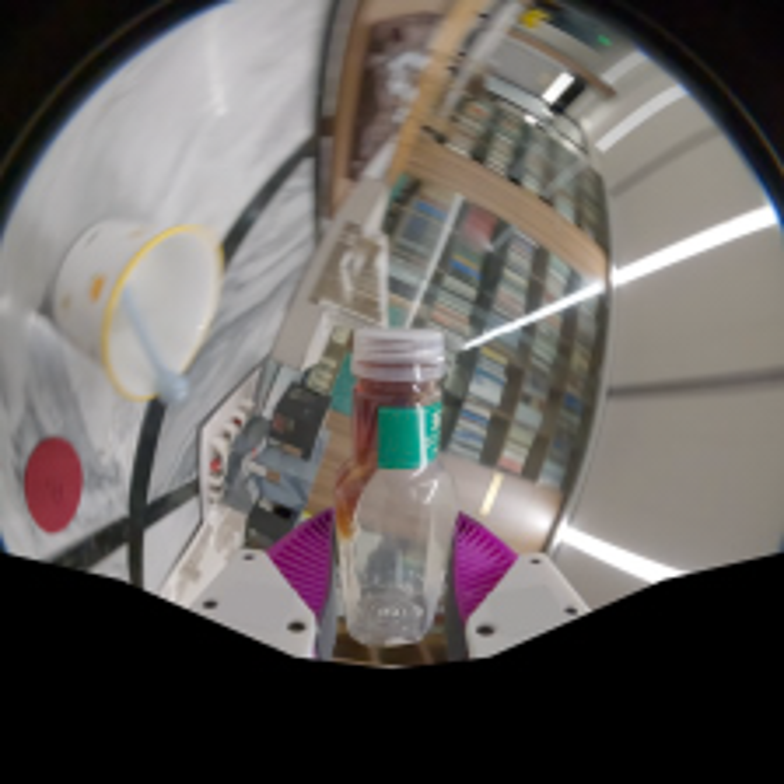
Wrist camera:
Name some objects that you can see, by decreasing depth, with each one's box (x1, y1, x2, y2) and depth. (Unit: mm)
1. bookshelf: [388, 178, 602, 494]; 2448 mm
2. bookshelf: [406, 136, 606, 280]; 2385 mm
3. bookshelf: [385, 182, 462, 326]; 2352 mm
4. light blue spoon: [122, 287, 189, 402]; 139 mm

